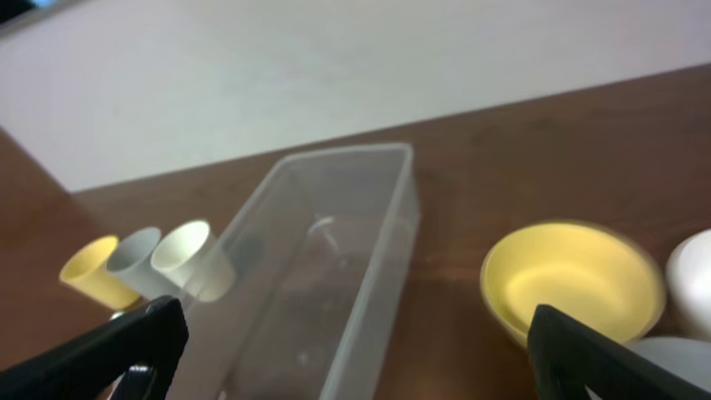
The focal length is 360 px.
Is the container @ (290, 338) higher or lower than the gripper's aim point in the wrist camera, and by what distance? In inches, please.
down by 8.5 inches
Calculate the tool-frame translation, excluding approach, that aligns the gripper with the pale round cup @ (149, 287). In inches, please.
left by 10.0 inches / down by 8.4 inches
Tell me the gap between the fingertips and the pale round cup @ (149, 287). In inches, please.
17.3 inches
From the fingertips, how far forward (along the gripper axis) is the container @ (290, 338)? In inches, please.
8.2 inches
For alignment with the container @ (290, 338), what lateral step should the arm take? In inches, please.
left by 2.6 inches
